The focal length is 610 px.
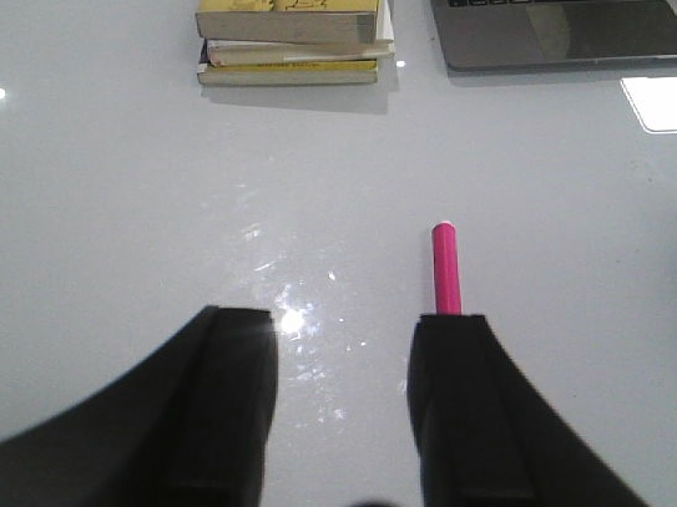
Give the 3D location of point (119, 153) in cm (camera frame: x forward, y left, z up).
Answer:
(47.5, 17.0, 7.8)

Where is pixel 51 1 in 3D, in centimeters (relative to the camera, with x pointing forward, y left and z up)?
(60.4, 28.6, 25.1)

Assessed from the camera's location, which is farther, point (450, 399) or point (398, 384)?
point (398, 384)

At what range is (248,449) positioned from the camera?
0.084 m

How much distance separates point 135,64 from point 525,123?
342 mm

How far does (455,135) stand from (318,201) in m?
0.127

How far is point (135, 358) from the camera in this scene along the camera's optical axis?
14.66 inches

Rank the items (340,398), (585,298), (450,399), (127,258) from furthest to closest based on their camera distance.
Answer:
(127,258) > (585,298) > (340,398) > (450,399)

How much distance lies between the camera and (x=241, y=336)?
108mm

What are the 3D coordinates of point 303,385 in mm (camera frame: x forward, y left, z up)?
(360, 20, -76)

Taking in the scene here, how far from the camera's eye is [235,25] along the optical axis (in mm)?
483

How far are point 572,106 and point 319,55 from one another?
0.213 metres

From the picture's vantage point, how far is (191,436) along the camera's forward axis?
8.5 cm

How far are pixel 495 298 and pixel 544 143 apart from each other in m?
0.151

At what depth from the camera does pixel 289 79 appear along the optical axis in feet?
1.680

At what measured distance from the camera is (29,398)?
0.360 meters

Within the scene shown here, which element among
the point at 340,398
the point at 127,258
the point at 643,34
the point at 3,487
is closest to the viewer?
the point at 3,487

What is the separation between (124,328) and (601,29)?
0.472 meters

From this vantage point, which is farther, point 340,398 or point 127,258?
point 127,258

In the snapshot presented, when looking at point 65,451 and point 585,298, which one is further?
point 585,298

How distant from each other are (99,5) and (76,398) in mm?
414

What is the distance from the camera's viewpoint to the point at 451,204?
43.6 centimetres

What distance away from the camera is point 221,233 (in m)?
0.427
